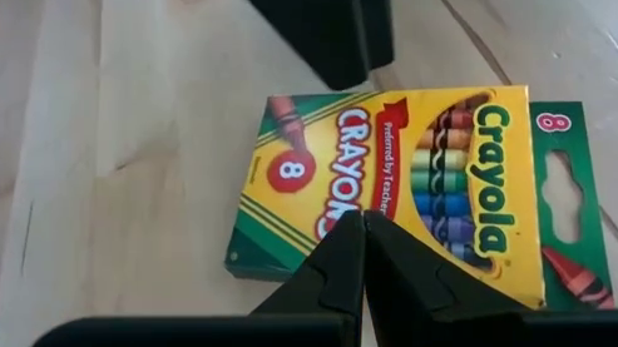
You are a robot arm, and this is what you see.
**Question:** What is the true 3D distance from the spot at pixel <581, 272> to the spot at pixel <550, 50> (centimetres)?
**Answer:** 8.3cm

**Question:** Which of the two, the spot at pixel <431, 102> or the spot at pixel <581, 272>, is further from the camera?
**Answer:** the spot at pixel <431, 102>

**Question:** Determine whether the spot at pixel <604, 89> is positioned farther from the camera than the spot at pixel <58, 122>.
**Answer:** no

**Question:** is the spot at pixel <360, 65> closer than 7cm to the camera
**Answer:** no

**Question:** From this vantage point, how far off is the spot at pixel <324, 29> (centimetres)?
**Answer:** 10.4cm

